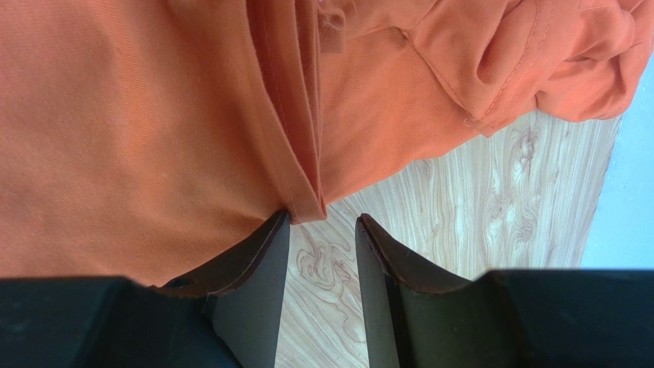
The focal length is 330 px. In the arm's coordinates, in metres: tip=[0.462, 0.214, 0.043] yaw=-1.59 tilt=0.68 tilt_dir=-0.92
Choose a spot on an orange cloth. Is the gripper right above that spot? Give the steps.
Orange cloth: pixel (203, 113)
Spot straight below the gripper: (319, 219)
Gap right in the image ≈ -0.042 m
Gap up in the image ≈ 0.055 m
Image right, in the arm's axes = (cos(yaw), sin(yaw)) = (cos(-1.59), sin(-1.59)) = (-0.019, -1.000)
Image up, in the arm's axes = (-sin(yaw), cos(yaw)) = (1.000, -0.019)
Move = gap right × image right + gap up × image up = -0.042 × (-0.019, -1.000) + 0.055 × (1.000, -0.019) = (0.056, 0.041) m
Target = tip + move = (0.462, 0.214) + (0.056, 0.041) = (0.518, 0.255) m
Length of the move = √(0.056² + 0.041²) = 0.069 m
Lined up (within 0.02 m)? 0.069 ≥ 0.02, so no
